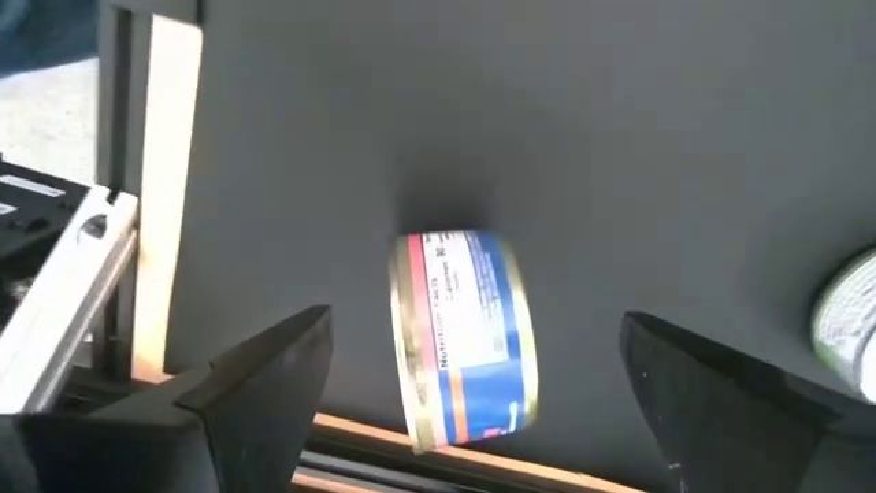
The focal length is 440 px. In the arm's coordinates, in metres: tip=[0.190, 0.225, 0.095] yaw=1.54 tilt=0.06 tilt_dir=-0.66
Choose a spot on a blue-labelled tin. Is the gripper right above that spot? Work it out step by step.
Blue-labelled tin: at (463, 341)
Spot straight below the gripper: (474, 239)
Gap right in the image ≈ -0.003 m
Gap up in the image ≈ -0.021 m
Image right, in the arm's axes = (cos(yaw), sin(yaw)) = (cos(1.54), sin(1.54)) = (0.031, 1.000)
Image up, in the arm's axes = (-sin(yaw), cos(yaw)) = (-1.000, 0.031)
Move = gap right × image right + gap up × image up = -0.003 × (0.031, 1.000) + (-0.021) × (-1.000, 0.031) = (0.021, -0.004) m
Goal = tip + move = (0.190, 0.225) + (0.021, -0.004) = (0.211, 0.221) m
Length of the move = √(0.021² + (-0.004)²) = 0.021 m
Lined up (within 0.02 m)? 0.021 ≥ 0.02, so no
